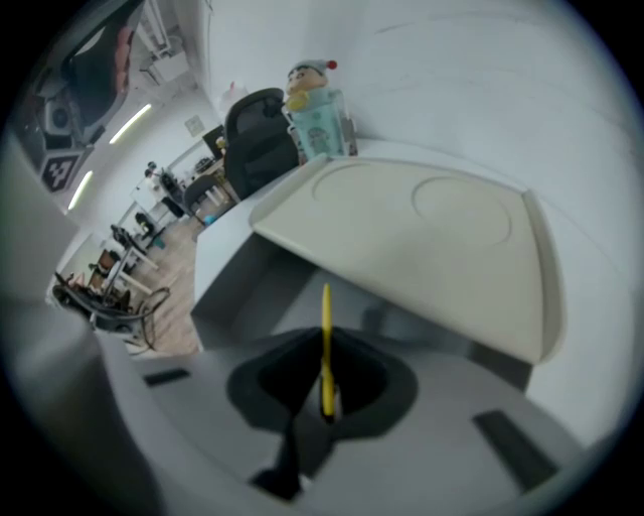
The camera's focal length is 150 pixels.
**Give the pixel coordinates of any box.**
(292, 291)

